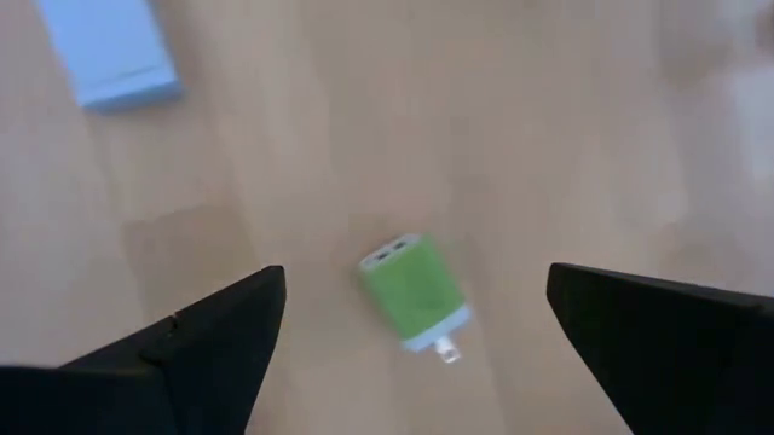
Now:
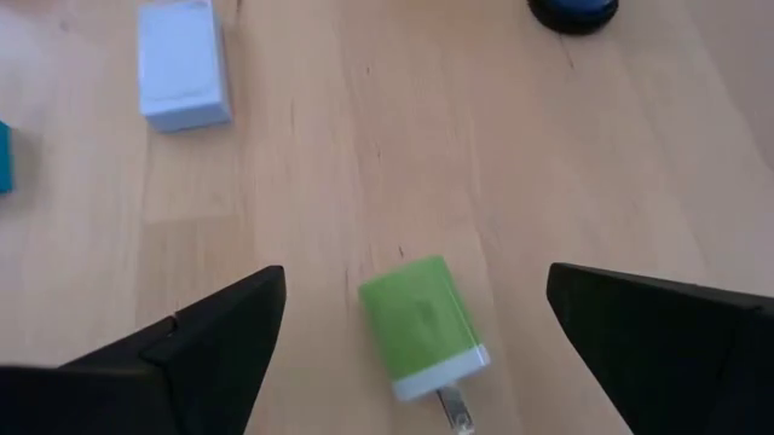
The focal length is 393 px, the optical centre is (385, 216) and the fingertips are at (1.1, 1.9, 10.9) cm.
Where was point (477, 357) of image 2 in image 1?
[462, 314]
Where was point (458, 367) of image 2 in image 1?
[449, 324]
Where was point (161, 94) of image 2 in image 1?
[97, 79]
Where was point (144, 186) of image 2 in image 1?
[105, 179]
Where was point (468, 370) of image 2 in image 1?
[456, 324]
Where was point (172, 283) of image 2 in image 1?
[170, 273]
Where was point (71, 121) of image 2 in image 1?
out of view
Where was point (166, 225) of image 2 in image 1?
[145, 218]
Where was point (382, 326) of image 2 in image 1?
[384, 304]
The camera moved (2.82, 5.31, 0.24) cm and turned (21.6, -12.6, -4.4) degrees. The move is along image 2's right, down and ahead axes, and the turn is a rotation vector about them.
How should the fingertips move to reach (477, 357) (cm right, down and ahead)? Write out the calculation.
Match in image 1: (462, 314)
Lens distortion: small
Without the rotation = (462, 314) rotated by (-21.6, 12.6, 4.4) degrees = (568, 527)
Parallax in y = 527 − 357 = 170 px
Pixels from centre = 527 − 216 = 311 px
Depth = (focal length × move down − pixels from centre × move ahead) / parallax = (393 × 5.31 − 311 × 0.24) / 170 = (2086.83 − 74.64) / 170 = 2012.19 / 170 = 11.8 cm
Right of the camera = (x − centre x) × depth / focal length = (477 − 385) × 11.8 / 393 = 2.8 cm
Down from the camera = (y − centre y) × depth / focal length = (357 − 216) × 11.8 / 393 = 4.2 cm
Offset = (right, down, depth) − fingertips = (2.8, 4.2, 11.8) − (1.1, 1.9, 10.9) = (1.7, 2.3, 0.9) cm
Between the fingers? no
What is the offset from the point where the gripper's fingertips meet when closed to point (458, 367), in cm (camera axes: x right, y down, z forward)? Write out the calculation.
Match in image 1: (449, 324)
Lens distortion: small
Without the rotation = (449, 324) rotated by (-21.6, 12.6, 4.4) degrees = (551, 539)
Parallax in y = 539 − 367 = 172 px
Pixels from centre = 539 − 216 = 323 px
Depth = (focal length × move down − pixels from centre × move ahead) / parallax = (393 × 5.31 − 323 × 0.24) / 172 = (2086.83 − 77.52) / 172 = 2009.31 / 172 = 11.7 cm
Right of the camera = (x − centre x) × depth / focal length = (458 − 385) × 11.7 / 393 = 2.2 cm
Down from the camera = (y − centre y) × depth / focal length = (367 − 216) × 11.7 / 393 = 4.5 cm
Offset = (right, down, depth) − fingertips = (2.2, 4.5, 11.7) − (1.1, 1.9, 10.9) = (1.1, 2.6, 0.8) cm
Between the fingers? no
